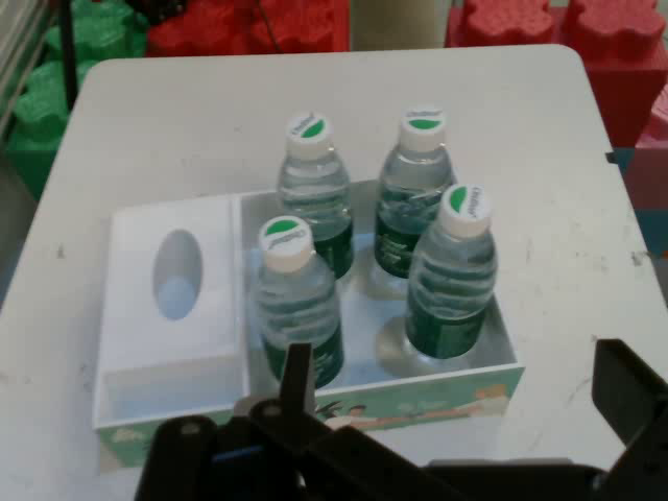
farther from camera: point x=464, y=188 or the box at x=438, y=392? The box at x=438, y=392 is more distant.
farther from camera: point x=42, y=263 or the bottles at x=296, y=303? Point x=42, y=263 is more distant.
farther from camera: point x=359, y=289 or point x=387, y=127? Point x=387, y=127 is more distant.
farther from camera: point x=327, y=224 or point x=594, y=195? Point x=594, y=195 is more distant.
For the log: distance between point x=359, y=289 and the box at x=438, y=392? I get 14.3 cm.
